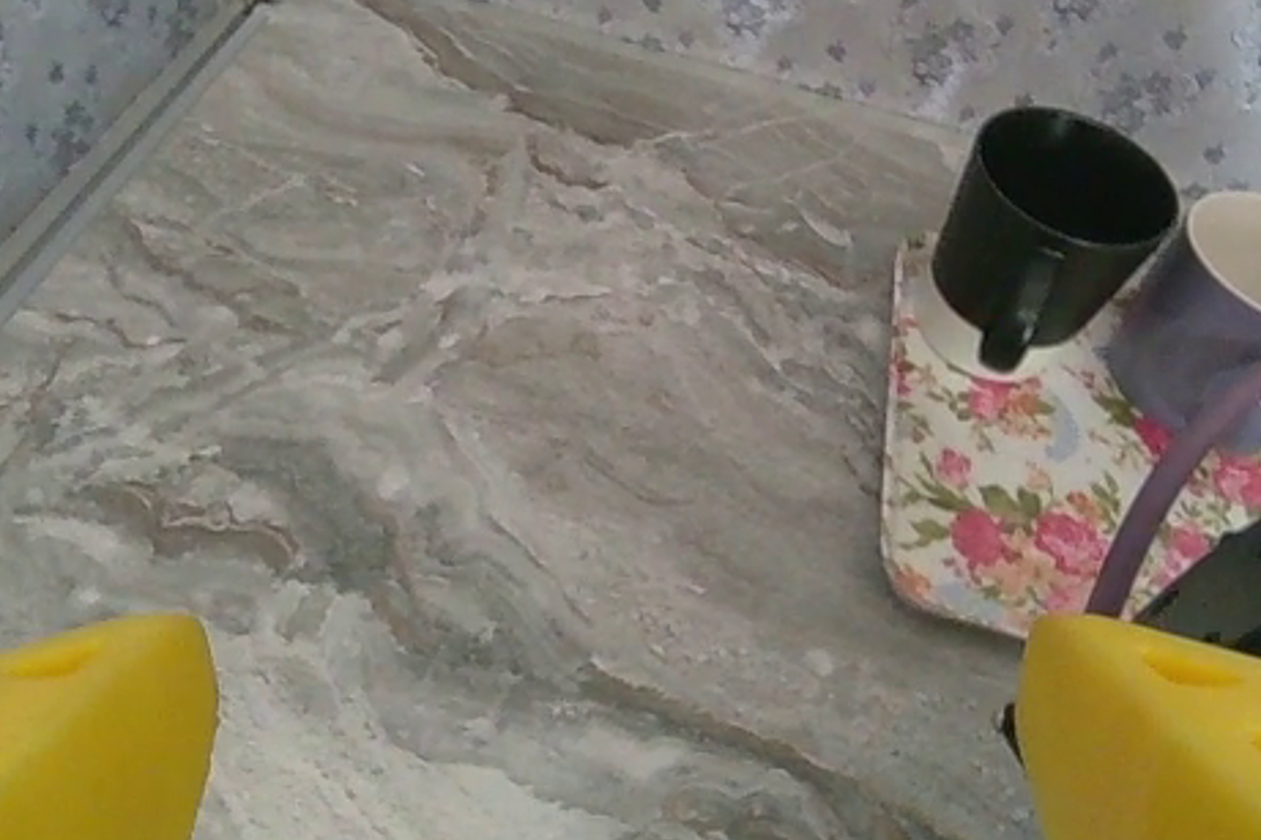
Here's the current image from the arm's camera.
Image question: is the black mug @ <1065, 203> up or down from the floral tray @ <1010, 482>? -> Up
From the floral tray @ <1010, 482>, is the lavender glazed mug @ <1259, 272> down or up in the frame? -> Up
Is the lavender glazed mug @ <1259, 272> to the left or right of the floral tray @ <1010, 482> in the image? -> Right
Is the black mug @ <1065, 203> more than 1 in in width? -> Yes
To place the lavender glazed mug @ <1259, 272> at the black mug @ <1065, 203>, which direction across the image would it travel, left or right? -> Left
